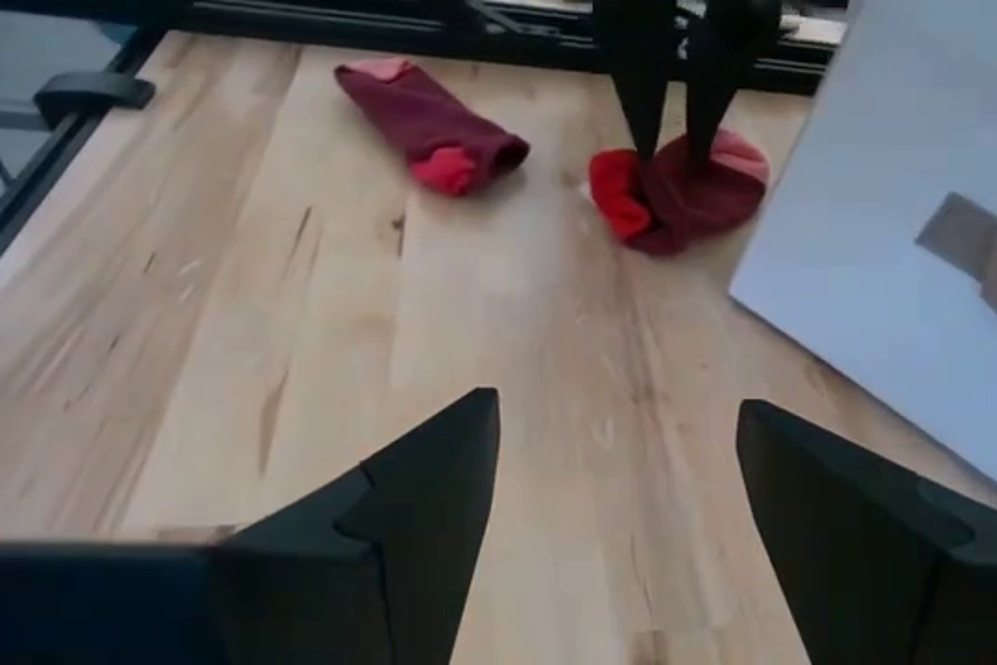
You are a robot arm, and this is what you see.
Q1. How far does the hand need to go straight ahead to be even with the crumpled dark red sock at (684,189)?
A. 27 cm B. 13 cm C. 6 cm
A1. A

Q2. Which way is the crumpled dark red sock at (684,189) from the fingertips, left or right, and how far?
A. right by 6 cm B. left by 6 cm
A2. A

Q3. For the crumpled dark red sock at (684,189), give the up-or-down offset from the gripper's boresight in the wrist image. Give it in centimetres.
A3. Up by 1 cm.

